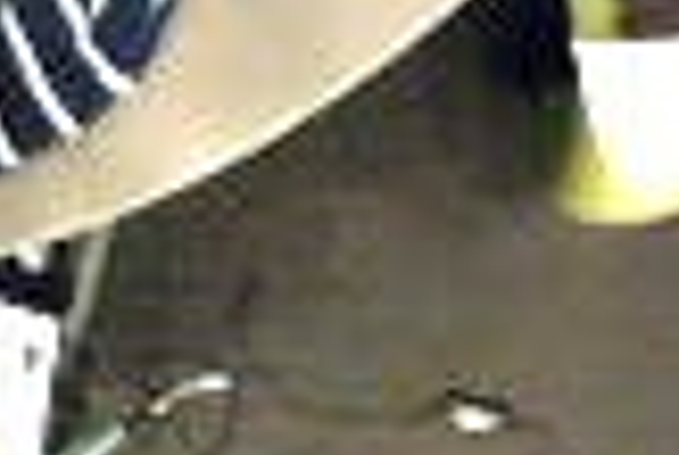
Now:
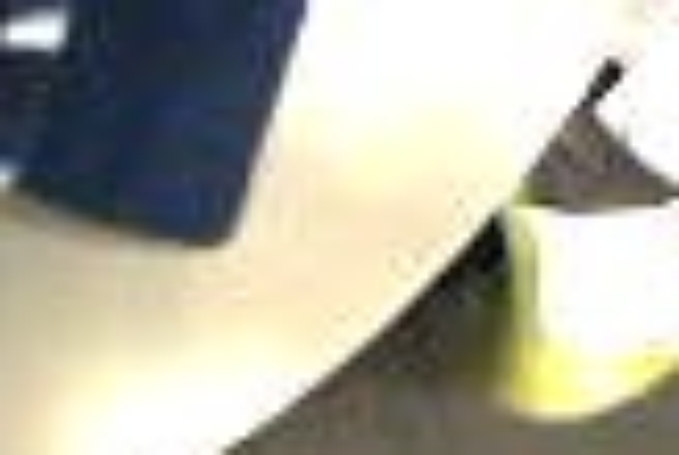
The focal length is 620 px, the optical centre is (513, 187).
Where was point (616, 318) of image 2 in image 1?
[665, 129]
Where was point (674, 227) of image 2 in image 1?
out of view
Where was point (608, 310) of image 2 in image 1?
[657, 119]
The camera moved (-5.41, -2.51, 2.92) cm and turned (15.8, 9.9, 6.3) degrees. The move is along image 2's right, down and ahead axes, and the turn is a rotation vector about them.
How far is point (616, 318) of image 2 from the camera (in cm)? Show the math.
Same point in image 1: (665, 129)
Lens distortion: small
Without the rotation = (665, 129) rotated by (-15.8, -9.9, -6.3) degrees = (558, 290)
Shift in x = 558 - 616 = -58 px
Pixels from centre = 558 - 513 = 45 px
Depth = (focal length * move right - pixels from centre * move ahead) / shift = (620 * (-5.41) - 45 * 2.92) / (-58) = (-3354.2 - 131.4) / (-58) = -3485.6 / (-58) = 60.1 cm
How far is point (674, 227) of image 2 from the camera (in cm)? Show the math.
Same point in image 1: out of view, so can't triangulate
Depth by eye ≈ 53.8 cm
